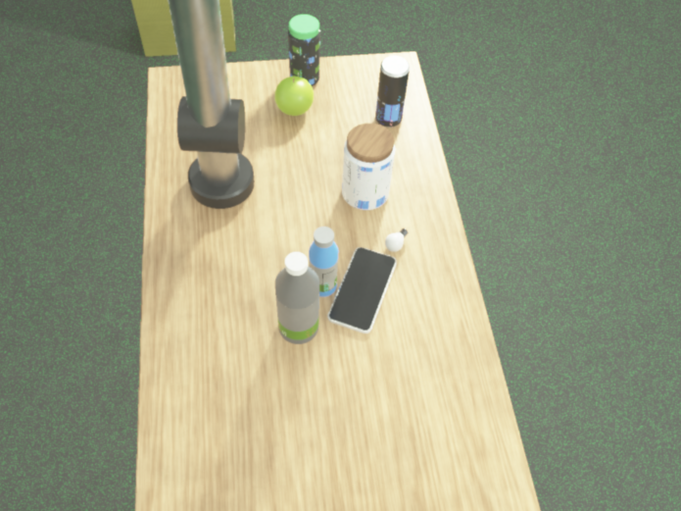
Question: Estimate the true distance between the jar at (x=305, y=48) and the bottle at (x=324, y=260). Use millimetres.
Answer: Best guess: 471 mm.

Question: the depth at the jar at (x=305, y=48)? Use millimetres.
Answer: I'd estimate 1312 mm.

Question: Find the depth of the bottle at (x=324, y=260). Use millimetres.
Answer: Estimated at 1053 mm.

